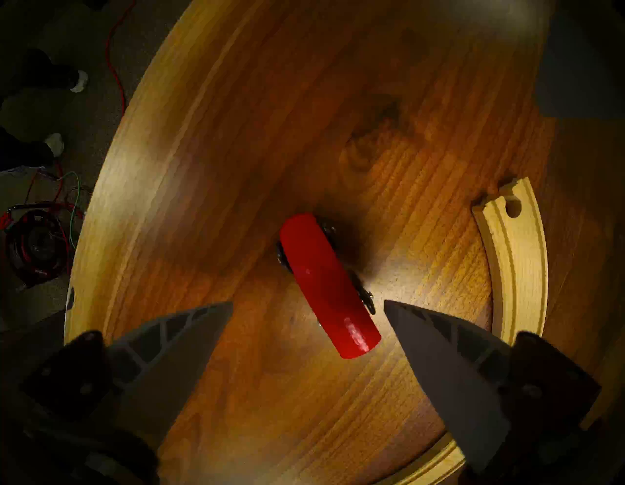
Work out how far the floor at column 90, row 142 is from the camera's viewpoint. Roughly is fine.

About 86 centimetres.

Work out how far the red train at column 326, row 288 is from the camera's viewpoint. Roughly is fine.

About 10 centimetres.

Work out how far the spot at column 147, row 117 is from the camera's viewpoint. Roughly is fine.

About 13 centimetres.

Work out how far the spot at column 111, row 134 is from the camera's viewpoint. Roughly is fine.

About 86 centimetres.

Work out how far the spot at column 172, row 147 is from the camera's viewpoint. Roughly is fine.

About 13 centimetres.

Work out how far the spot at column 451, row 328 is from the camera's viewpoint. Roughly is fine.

About 7 centimetres.

